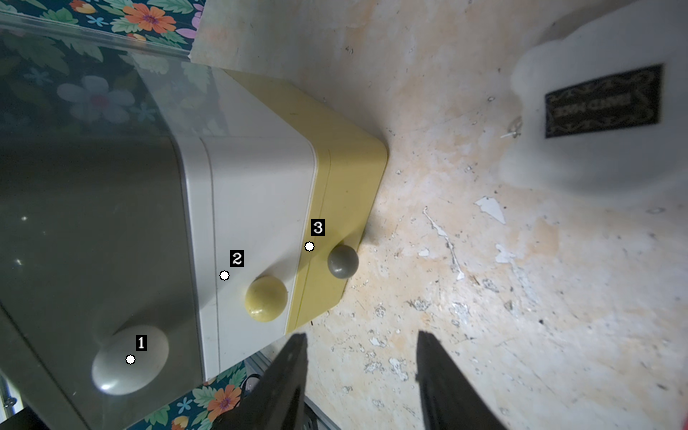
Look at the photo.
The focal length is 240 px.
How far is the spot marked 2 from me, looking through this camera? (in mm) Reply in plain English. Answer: The distance between the camera and the spot marked 2 comes out to 153 millimeters.
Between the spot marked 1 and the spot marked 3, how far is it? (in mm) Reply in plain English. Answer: The spot marked 3 and the spot marked 1 are 115 millimeters apart.
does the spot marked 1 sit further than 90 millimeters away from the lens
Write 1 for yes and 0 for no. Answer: 1
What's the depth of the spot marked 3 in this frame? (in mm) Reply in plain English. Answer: The photo places the spot marked 3 at a depth of 195 millimeters.
